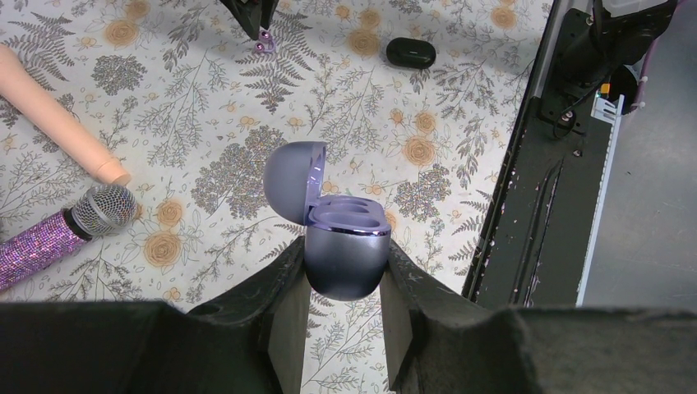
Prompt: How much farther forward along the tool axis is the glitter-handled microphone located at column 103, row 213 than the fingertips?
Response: 5.2 in.

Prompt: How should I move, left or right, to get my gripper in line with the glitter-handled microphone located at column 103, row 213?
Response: Left.

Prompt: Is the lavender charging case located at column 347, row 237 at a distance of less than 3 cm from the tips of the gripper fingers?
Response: Nope.

